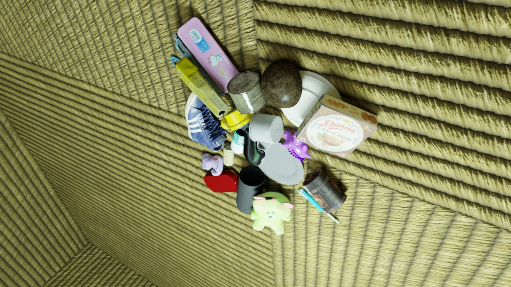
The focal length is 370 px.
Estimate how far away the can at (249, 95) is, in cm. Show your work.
Opposite edges: (242, 72), (253, 113)
Actual span ≈ 11.3 cm
Span in pixels = √((253 - 242)² + (113 - 72)²) = 42 px
Distance = focal length · actual span / span in pixels = 370 · 11.3 / 42 = 99.5 cm
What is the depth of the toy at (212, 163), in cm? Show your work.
Opposite edges: (216, 155), (216, 176)
Actual span ≈ 7.7 cm
Span in pixels = 176 - 155 = 21 px
Distance = focal length · actual span / span in pixels = 370 · 7.7 / 21 = 135.7 cm
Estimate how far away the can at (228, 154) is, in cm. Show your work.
Opposite edges: (229, 143), (228, 166)
Actual span ≈ 8.0 cm
Span in pixels = √((229 - 228)² + (166 - 143)²) = 23 px
Distance = focal length · actual span / span in pixels = 370 · 8.0 / 23 = 128.7 cm
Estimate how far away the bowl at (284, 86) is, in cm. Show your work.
Opposite edges: (281, 59), (280, 108)
Actual span ≈ 12.1 cm
Span in pixels = √((281 - 280)² + (108 - 59)²) = 49 px
Distance = focal length · actual span / span in pixels = 370 · 12.1 / 49 = 91.4 cm
